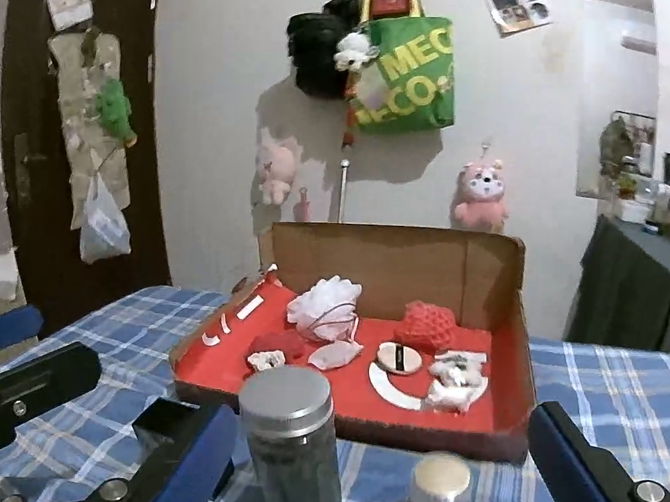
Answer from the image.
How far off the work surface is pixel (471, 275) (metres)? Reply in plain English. Measured up from the work surface, pixel (471, 275) is at 0.079 m.
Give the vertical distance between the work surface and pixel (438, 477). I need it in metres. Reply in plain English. Measured up from the work surface, pixel (438, 477) is at 0.076 m.
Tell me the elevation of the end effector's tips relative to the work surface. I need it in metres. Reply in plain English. The tool tip's height over the work surface is 0.185 m.
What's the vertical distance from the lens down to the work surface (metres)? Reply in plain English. The camera is 0.270 m above the work surface.
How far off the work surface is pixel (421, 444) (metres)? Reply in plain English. Measured up from the work surface, pixel (421, 444) is at 0.018 m.
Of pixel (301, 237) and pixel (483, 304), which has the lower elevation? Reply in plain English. The one that's lower is pixel (483, 304).
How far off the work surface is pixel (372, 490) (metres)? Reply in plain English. Relative to the work surface, the height of pixel (372, 490) is 0.000 m.
